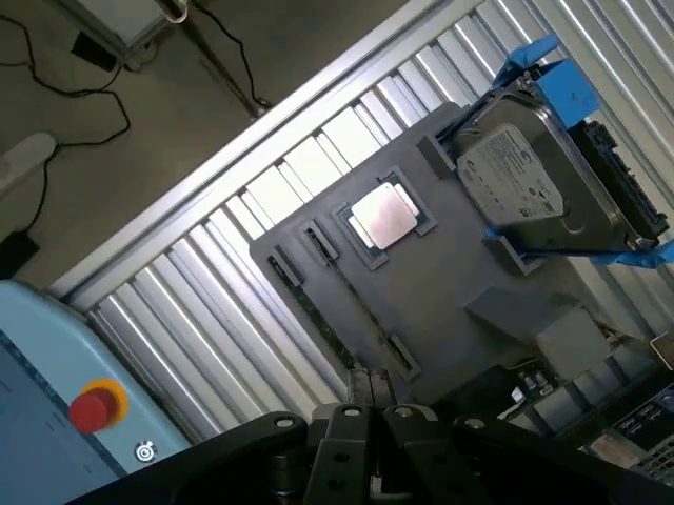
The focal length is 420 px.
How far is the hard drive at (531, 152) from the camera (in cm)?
22.3
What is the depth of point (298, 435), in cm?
10.0
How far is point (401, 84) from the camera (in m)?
0.34
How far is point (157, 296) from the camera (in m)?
0.35
